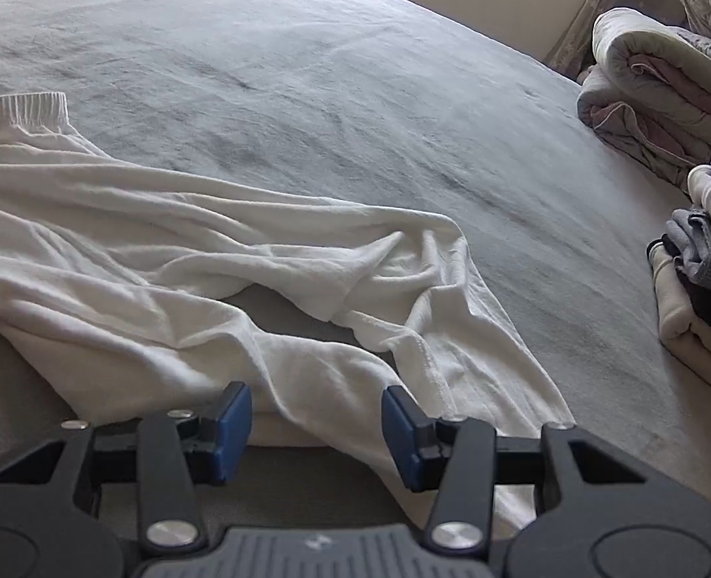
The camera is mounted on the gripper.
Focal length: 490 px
Hey, which is nearer the camera, point <548, 390> or the grey bedspread seen at <284, 59>? Tell me briefly.
Should be point <548, 390>.
Give me the depth of point <53, 61>. Tell me briefly.
Roughly 35.8 centimetres from the viewpoint.
Next, the distance between point <661, 150> and the grey bedspread seen at <284, 59>. Tell me briefly.
Roughly 74.4 centimetres in a straight line.
What's the distance between point <548, 390> and point <170, 159>? Tell me briefly.
Roughly 28.5 centimetres.
Tell me the distance between the camera and point <170, 159>. Answer in a sentence.
That's 30.4 centimetres.
Which has the larger distance to the camera, point <661, 150> or point <351, 290>? Answer in a sentence.
It's point <661, 150>.
